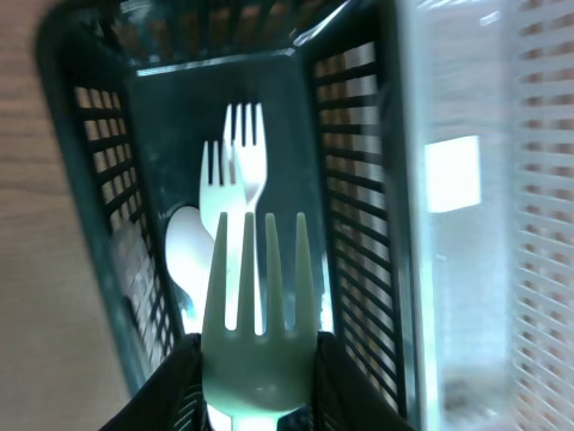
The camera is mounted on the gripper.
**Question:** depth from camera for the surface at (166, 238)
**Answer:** 0.218 m.

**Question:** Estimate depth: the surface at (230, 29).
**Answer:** 0.182 m.

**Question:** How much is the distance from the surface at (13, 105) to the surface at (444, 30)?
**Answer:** 0.246 m.

